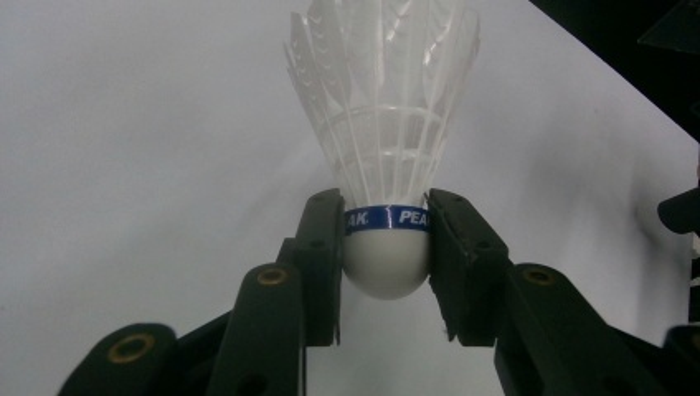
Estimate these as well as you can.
Based on this photo, what's the distance between the spot at (x=598, y=258) and the shuttlecock at (x=385, y=165)? Measure in meters. A rough figure will do.
=> ~0.21m
please estimate depth for the spot at (x=131, y=101)
Measure in meters. A rough figure will do.
=> ~0.16m
How far into the scene is the shuttlecock at (x=385, y=165), counting from the camera? Measure in meters. A rough figure will do.
=> ~0.08m
Does the spot at (x=598, y=258) appear deeper in the image than the spot at (x=164, y=22)? True or false?
=> true
